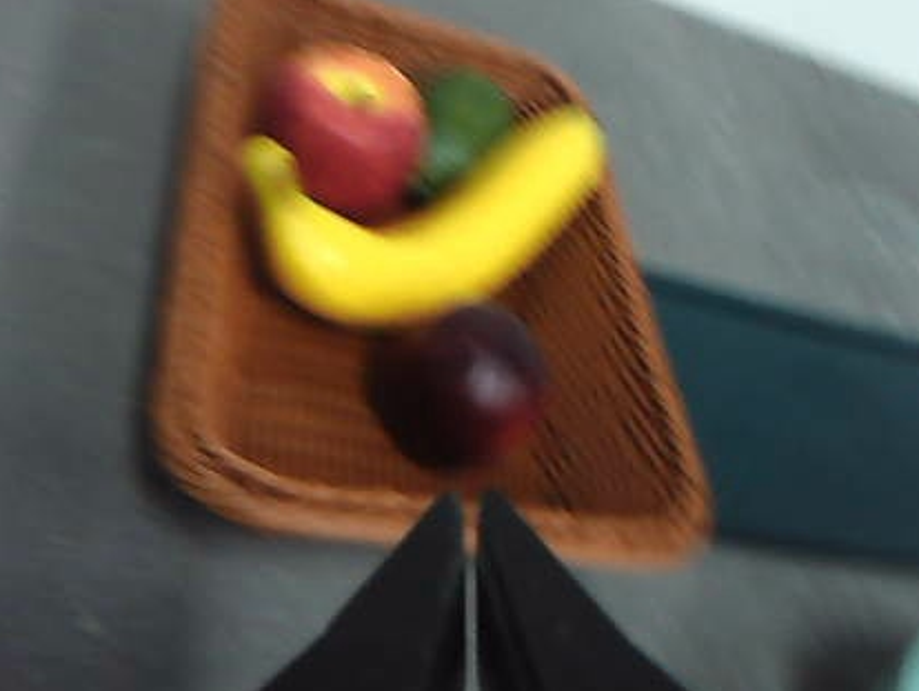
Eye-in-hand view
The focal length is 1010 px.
Which is closest to the gripper fingers — the plum or the banana? Return JSON. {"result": "plum"}
How much does the wrist need to advance for the fingertips to be even with the red apple? Answer in cm. Return JSON. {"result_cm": 28.8}
Relative to the hand, does the red apple fall on the left or right? Return JSON. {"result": "left"}
How much more must the gripper move forward for its fingers to be level with the green fruit? Answer in cm. Return JSON. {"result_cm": 35.3}
